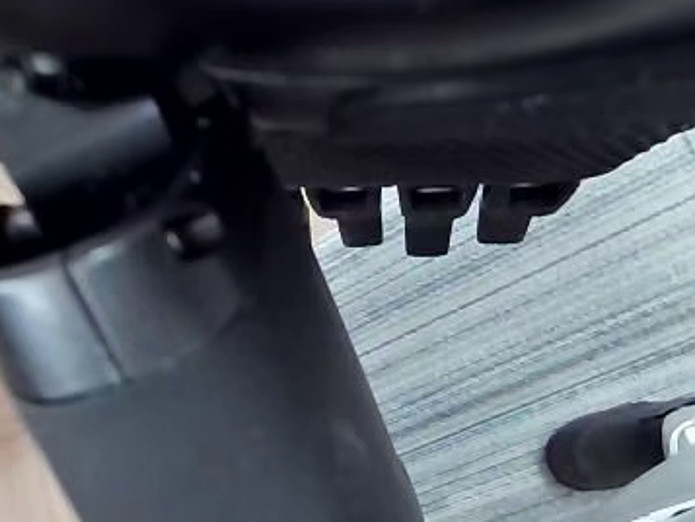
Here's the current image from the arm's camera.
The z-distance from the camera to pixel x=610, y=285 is 57.3 centimetres.
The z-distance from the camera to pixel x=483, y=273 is 62.0 centimetres.
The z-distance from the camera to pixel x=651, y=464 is 49.6 centimetres.
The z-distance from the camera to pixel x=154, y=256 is 4.9 centimetres.
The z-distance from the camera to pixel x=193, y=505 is 5.3 centimetres.
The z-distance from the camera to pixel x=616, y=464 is 50.5 centimetres.
